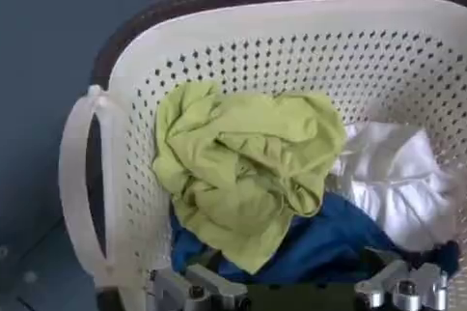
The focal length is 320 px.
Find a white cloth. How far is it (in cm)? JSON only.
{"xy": [399, 183], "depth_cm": 34.1}
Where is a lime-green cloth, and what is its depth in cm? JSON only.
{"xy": [246, 159], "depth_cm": 32.2}
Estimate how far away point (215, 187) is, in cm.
31.7
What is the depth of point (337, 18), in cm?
29.8
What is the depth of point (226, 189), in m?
0.315
